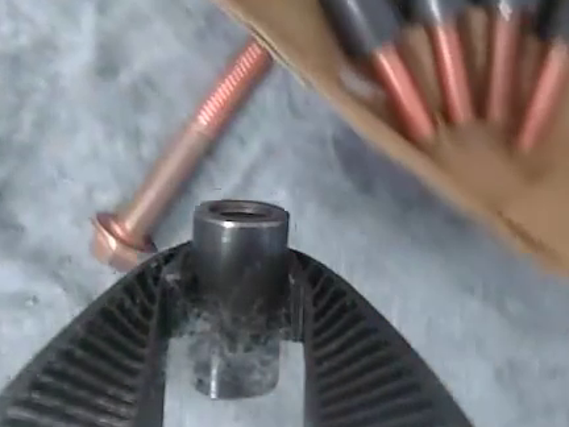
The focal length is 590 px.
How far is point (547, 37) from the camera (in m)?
0.159
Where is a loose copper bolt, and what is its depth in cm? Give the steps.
Position in the image: (189, 154)
Edges: (101, 260), (272, 63)
Size in the image = √((272 - 101)² + (260 - 63)²) = 261 px
Real size ≈ 7.7 cm
Distance from the camera = focal length · real size / size in the image = 590 · 7.7 / 261 = 17.4 cm
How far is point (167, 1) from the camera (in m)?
0.164
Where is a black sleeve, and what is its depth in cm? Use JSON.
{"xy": [236, 306], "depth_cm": 11.0}
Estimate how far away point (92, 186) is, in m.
0.176
